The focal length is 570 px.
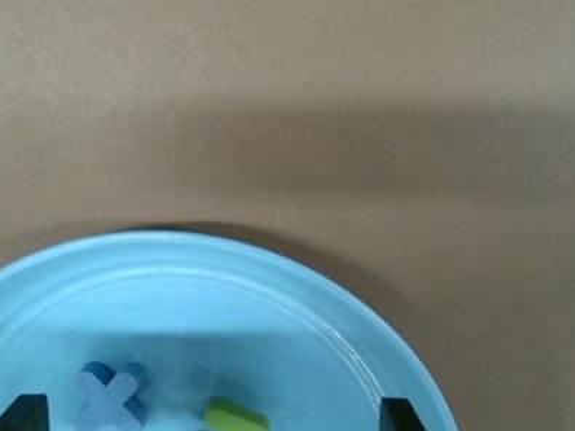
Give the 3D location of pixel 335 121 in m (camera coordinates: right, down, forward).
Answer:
(0.016, -0.031, 0.188)

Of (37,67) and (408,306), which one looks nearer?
(37,67)

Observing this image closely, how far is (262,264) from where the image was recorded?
17.3cm

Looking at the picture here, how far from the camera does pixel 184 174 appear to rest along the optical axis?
0.189 meters

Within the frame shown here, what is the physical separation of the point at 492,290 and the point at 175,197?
0.114 metres

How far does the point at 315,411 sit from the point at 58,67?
14.7cm

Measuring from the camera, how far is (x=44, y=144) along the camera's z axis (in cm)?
18.5

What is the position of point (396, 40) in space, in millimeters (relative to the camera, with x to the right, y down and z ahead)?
(35, -56, 184)

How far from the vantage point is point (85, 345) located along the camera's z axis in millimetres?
193

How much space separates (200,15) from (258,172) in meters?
0.054

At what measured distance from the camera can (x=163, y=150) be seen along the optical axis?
0.613 ft

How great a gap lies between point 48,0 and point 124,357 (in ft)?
0.402

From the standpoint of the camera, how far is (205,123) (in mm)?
186

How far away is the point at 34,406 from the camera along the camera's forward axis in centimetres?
13.8

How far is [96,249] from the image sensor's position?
16.7cm

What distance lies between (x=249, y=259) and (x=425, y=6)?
9.8cm

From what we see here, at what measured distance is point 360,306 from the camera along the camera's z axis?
16.9 centimetres

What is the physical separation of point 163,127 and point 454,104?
9.6cm

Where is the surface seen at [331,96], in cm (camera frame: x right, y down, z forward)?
(1.4, -3.9, 18.6)
